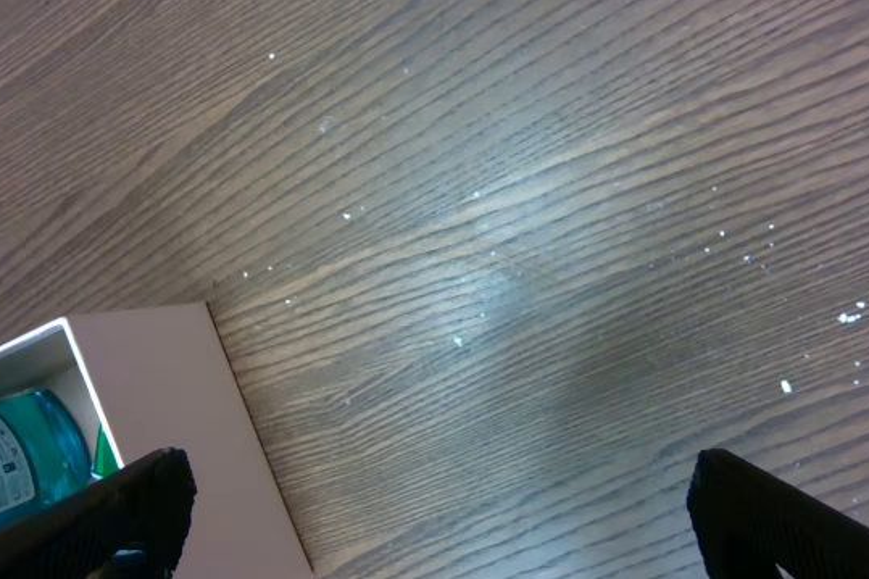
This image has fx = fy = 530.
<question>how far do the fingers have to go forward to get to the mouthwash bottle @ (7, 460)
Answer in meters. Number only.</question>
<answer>0.164</answer>
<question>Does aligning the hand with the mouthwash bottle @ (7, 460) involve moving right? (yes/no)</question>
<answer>No</answer>
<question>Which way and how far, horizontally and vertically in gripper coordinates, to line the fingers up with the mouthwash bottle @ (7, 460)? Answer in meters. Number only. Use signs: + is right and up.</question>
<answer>(-0.255, -0.151)</answer>
